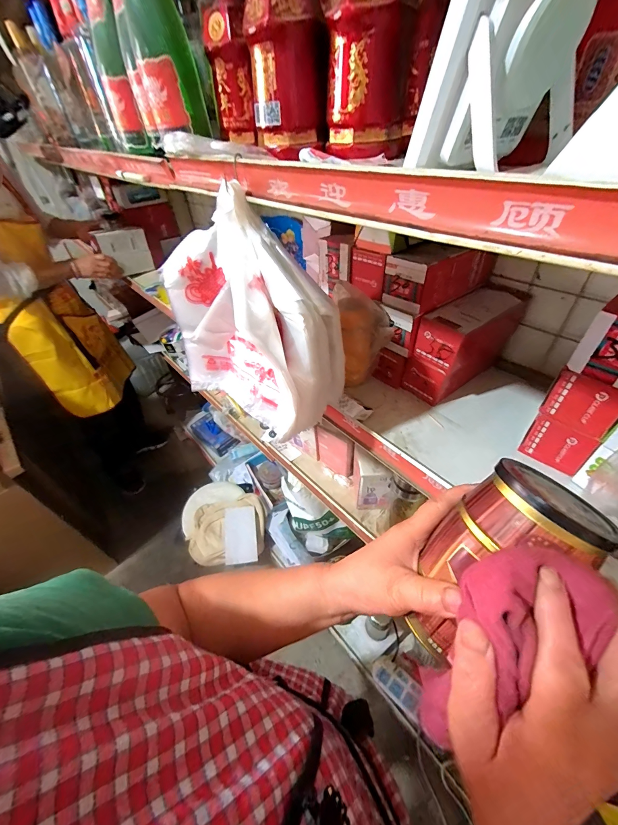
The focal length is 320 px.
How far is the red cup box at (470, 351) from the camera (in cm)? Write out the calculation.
Endpoints: (402, 386), (528, 297)
Physical span ≈ 25.6 cm
Span in pixels = √((528 − 402)² + (386 − 297)²) = 154 px
Distance = focal length × physical span / span in pixels = 320 × 25.6 / 154 = 53.2 cm
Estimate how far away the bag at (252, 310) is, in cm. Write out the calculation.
Endpoints: (181, 243), (321, 419)
Physical span ≈ 28.6 cm
Span in pixels = √((321 − 181)² + (419 − 243)²) = 225 px
Distance = focal length × physical span / span in pixels = 320 × 28.6 / 225 = 40.7 cm
